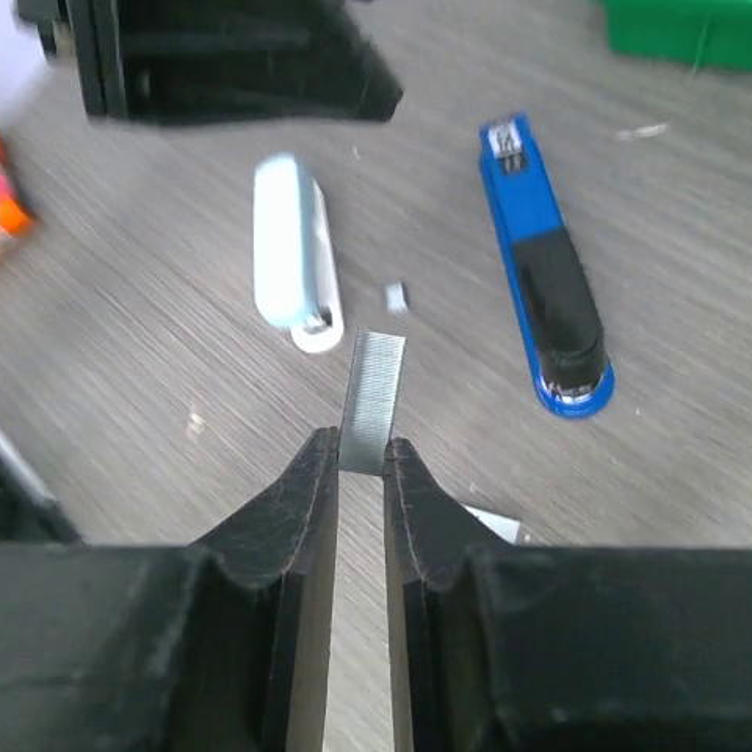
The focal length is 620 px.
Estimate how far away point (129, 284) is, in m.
0.401
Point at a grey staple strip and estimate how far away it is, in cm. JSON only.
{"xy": [378, 356], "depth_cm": 15.2}
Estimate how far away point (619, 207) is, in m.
0.308
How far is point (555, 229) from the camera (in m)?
0.259
